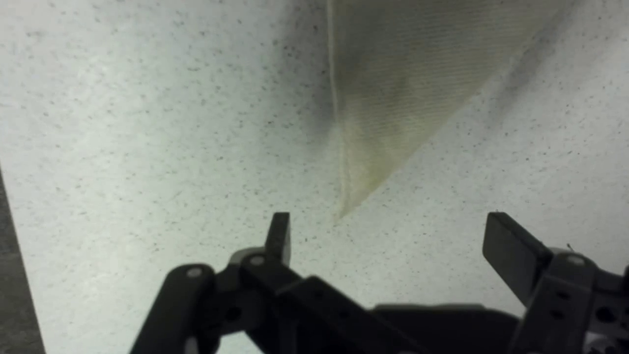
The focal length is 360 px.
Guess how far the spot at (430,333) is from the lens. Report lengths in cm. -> roughly 8.7 cm
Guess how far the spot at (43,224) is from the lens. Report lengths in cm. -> roughly 19.7 cm
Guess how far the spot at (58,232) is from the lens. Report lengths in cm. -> roughly 20.2 cm
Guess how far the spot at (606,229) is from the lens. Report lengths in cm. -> roughly 29.2 cm
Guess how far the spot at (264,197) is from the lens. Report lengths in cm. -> roughly 21.1 cm
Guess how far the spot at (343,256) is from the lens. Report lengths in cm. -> roughly 25.9 cm
